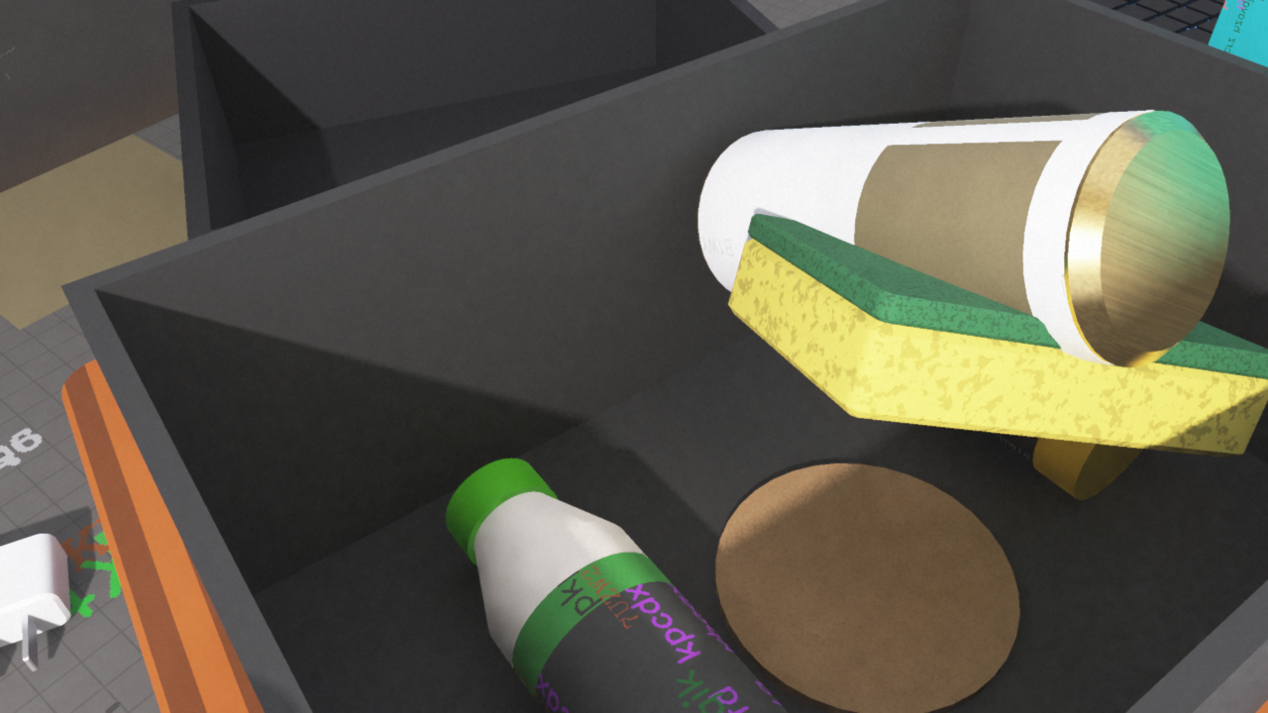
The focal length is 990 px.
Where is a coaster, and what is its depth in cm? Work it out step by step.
Location: (866, 591)
Edge pixels: (715, 588), (1016, 588)
Apparent size = 1016 - 715 = 301 px
Physical size ≈ 8.7 cm
Distance = focal length * physical size / apparent size = 990 * 8.7 / 301 = 28.6 cm
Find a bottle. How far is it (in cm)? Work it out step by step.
Location: (588, 607)
Edge pixels: (526, 685), (657, 568)
Apparent size = sqrt((657 - 526)^2 + (685 - 568)^2) = 176 px
Physical size ≈ 4.3 cm
Distance = focal length * physical size / apparent size = 990 * 4.3 / 176 = 24.2 cm
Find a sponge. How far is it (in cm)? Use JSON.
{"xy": [980, 355], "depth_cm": 20.3}
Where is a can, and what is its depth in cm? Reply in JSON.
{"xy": [1004, 215], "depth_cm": 20.4}
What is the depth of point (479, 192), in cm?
26.2
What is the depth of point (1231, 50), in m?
0.331
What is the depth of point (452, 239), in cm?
26.5
